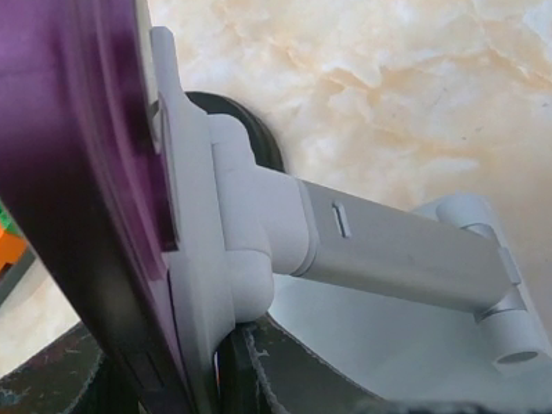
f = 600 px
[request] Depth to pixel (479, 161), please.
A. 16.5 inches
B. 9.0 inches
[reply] B.
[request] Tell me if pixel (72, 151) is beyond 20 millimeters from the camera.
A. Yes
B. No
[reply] A.
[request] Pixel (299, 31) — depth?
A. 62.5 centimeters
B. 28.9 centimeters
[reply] B.
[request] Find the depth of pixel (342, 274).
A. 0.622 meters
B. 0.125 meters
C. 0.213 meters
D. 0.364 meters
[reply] B.
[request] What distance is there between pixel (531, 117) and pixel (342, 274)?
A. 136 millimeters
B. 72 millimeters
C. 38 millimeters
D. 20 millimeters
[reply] A.
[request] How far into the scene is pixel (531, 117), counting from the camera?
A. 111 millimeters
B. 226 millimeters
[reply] B.
